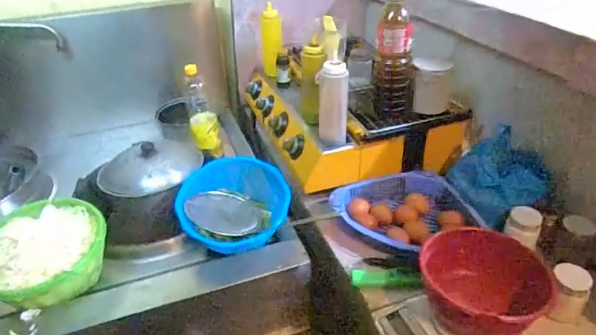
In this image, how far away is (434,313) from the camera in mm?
709

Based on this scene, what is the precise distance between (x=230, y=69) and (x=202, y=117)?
271 millimetres

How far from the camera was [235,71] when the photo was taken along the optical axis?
1352mm

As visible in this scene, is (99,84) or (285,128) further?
(99,84)

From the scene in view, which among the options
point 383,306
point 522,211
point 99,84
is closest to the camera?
point 383,306

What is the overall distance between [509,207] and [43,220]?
894 mm

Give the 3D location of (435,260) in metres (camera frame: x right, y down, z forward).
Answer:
(0.220, 0.149, 0.704)

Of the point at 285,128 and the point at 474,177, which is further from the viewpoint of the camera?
the point at 285,128

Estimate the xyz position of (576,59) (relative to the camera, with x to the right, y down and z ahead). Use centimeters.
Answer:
(46.8, -18.1, 73.4)

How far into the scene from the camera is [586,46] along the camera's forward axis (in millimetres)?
713

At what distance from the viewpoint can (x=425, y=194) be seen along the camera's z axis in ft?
3.10

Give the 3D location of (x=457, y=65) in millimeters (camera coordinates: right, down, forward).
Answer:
(370, -237, 1014)

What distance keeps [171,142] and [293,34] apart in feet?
1.62

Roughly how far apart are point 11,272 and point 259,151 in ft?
2.21

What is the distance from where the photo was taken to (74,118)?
129.2 cm

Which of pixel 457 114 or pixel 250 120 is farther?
pixel 250 120

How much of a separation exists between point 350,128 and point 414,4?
0.34 m

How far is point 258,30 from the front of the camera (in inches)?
49.60

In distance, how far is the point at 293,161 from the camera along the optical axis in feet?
3.24

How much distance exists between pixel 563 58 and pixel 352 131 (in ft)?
1.31

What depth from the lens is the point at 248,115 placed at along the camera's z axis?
130.2 centimetres

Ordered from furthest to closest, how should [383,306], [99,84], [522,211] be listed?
[99,84] → [522,211] → [383,306]

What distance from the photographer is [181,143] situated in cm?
130.1
